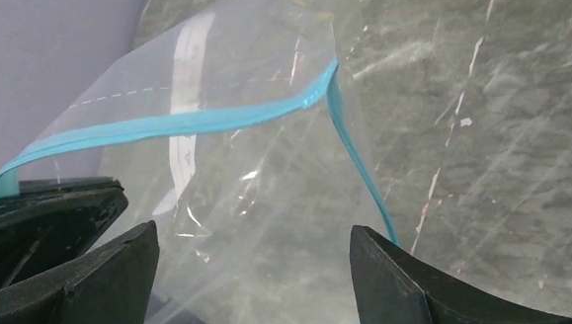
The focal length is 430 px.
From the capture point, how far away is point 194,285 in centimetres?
42.5

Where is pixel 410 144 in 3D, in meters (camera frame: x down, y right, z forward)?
(-0.013, 0.097, 0.339)

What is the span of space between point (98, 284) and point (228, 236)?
311mm

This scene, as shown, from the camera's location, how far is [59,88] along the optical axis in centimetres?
60.6

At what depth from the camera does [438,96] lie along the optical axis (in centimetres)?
33.3

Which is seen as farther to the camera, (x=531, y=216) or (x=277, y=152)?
(x=277, y=152)

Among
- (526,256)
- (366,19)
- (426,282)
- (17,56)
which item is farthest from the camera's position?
(17,56)

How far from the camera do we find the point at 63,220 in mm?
158

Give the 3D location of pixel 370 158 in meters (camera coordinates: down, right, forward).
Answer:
(-0.003, 0.069, 0.351)

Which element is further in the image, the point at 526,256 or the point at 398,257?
the point at 526,256

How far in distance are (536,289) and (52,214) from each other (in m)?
0.275

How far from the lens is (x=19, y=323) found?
0.066 m

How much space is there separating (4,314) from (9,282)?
0.322 feet

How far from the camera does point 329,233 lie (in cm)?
34.0

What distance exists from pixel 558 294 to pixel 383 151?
15.4 cm

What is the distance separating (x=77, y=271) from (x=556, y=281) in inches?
10.83

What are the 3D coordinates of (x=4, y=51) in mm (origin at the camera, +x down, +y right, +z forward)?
(-143, -366, 546)

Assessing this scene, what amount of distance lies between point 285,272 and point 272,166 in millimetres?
92

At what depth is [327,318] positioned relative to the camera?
33.5 centimetres

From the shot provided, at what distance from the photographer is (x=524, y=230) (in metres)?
0.279

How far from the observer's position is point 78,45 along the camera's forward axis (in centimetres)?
61.3

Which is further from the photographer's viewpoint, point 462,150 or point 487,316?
point 462,150

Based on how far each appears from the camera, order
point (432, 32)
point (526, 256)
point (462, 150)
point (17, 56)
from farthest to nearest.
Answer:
point (17, 56)
point (432, 32)
point (462, 150)
point (526, 256)
